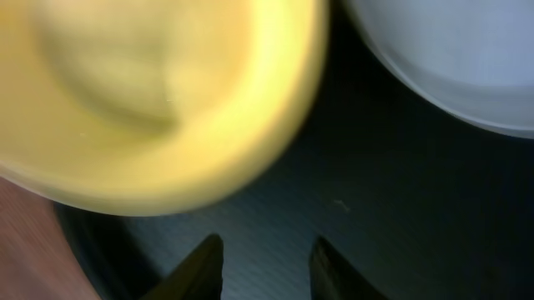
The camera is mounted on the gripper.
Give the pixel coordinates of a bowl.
column 150, row 92
